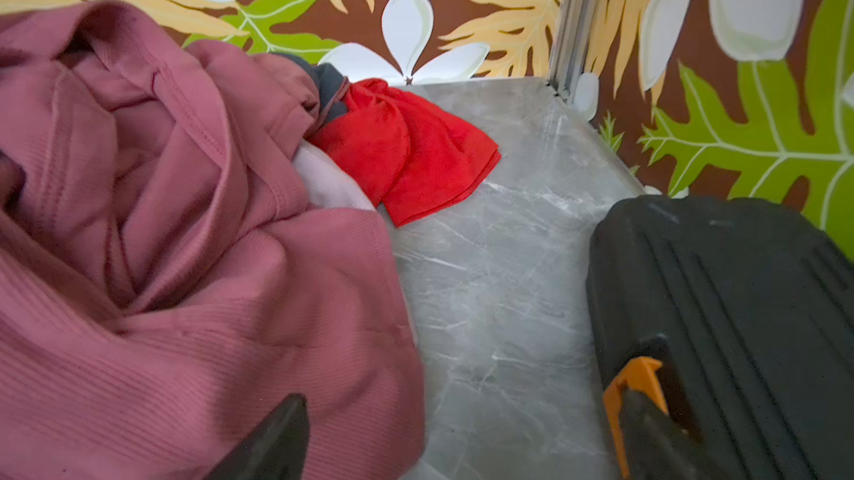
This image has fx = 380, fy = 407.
**Question:** Which of the black ribbed case at (773, 328) and the pink cloth at (124, 240) is closer to the fingertips?
**Answer:** Nearer: the pink cloth

